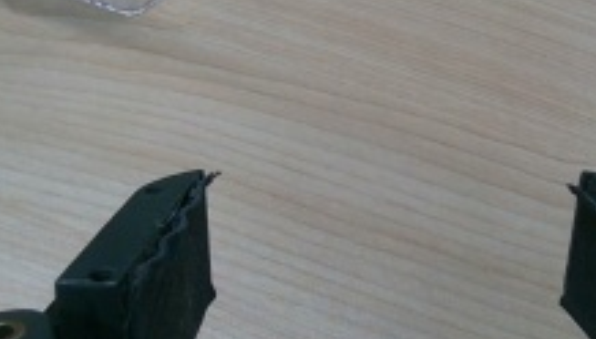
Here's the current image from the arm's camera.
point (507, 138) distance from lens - 8in
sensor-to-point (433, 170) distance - 7in
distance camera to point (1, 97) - 8in
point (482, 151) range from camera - 7in
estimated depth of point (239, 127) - 8in
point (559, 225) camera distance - 7in
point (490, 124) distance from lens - 8in
